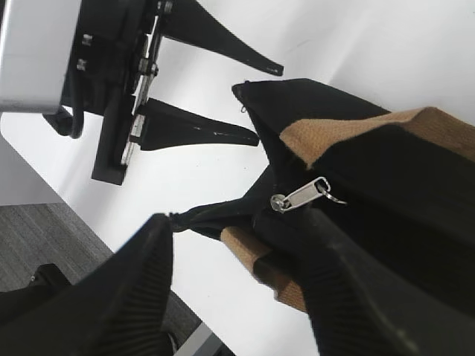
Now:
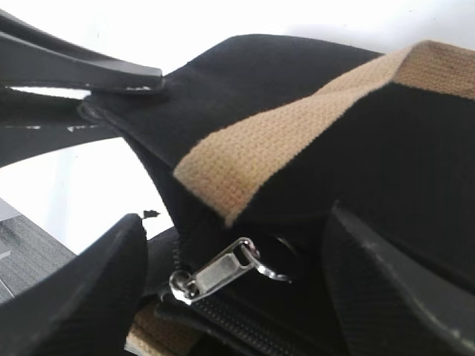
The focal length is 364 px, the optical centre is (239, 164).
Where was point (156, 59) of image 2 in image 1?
[220, 87]
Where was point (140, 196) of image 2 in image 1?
[176, 194]
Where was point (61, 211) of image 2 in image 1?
[98, 197]
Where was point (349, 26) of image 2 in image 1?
[375, 91]
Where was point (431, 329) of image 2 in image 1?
on the gripper
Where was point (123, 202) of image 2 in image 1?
[159, 197]
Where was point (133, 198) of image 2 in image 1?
[169, 194]
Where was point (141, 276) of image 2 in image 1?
on the gripper
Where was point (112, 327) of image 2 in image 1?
on the gripper
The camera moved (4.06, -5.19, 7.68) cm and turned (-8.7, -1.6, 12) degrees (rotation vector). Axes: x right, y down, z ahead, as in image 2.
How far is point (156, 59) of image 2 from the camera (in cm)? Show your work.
Match in image 1: (220, 87)
Lens distortion: small
With the camera's turn undone = (220, 87) rotated by (8.7, 1.6, -12) degrees = (207, 32)
Parallax in x = 207 - 156 = 51 px
Pixels from centre = 207 - 239 = -32 px
Depth = (focal length * move right - pixels from centre * move ahead) / parallax = (364 * 4.06 - (-32) * 7.68) / 51 = (1477.84 - (-245.76)) / 51 = 1723.6 / 51 = 33.8 cm
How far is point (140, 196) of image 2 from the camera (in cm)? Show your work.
Match in image 1: (176, 194)
Lens distortion: small
With the camera's turn undone = (176, 194) rotated by (8.7, 1.6, -12) degrees = (188, 150)
Parallax in x = 188 - 140 = 48 px
Pixels from centre = 188 - 239 = -51 px
Depth = (focal length * move right - pixels from centre * move ahead) / parallax = (364 * 4.06 - (-51) * 7.68) / 48 = (1477.84 - (-391.68)) / 48 = 1869.52 / 48 = 38.9 cm
